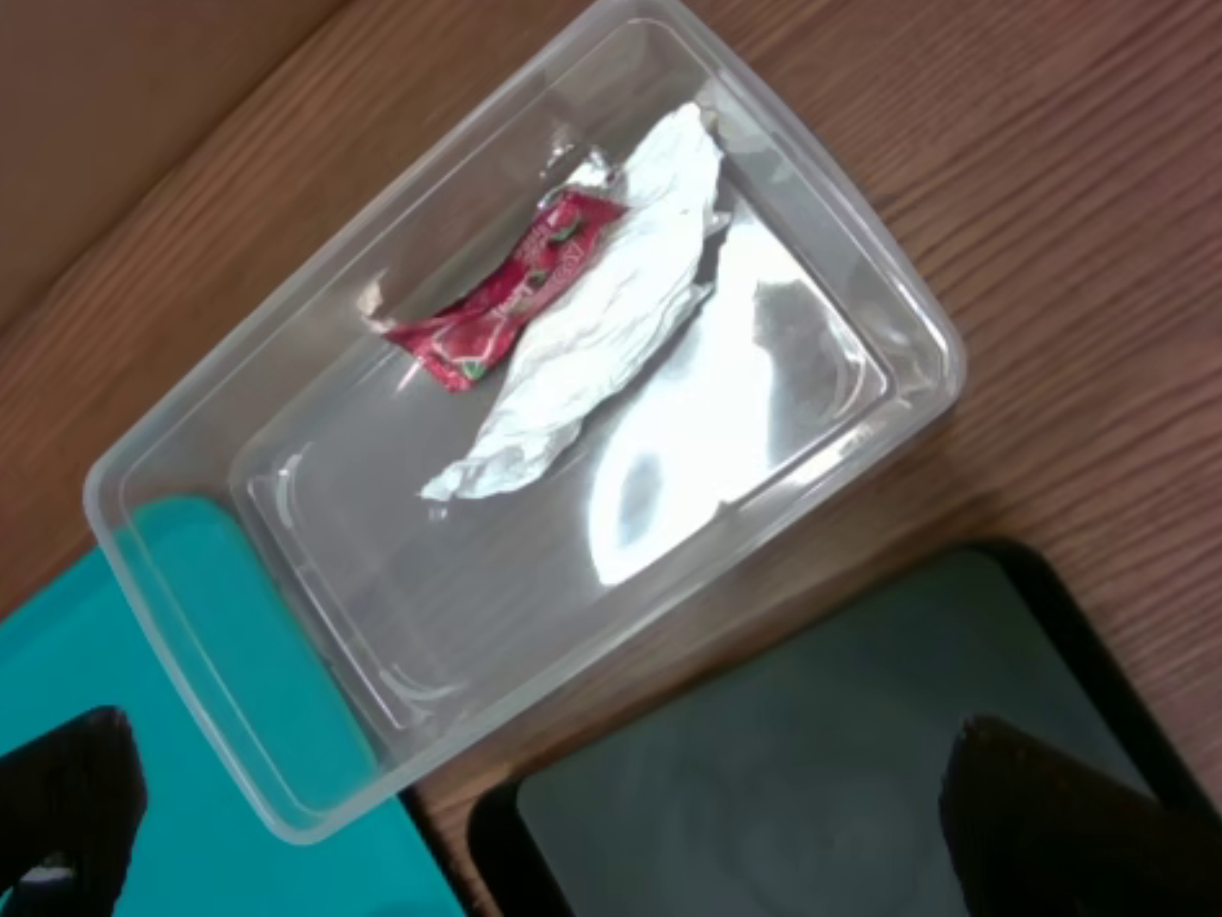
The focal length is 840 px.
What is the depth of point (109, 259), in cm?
49.4
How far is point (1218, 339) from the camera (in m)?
0.330
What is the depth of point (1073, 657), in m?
0.340
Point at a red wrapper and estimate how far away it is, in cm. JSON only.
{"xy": [461, 339], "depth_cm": 38.8}
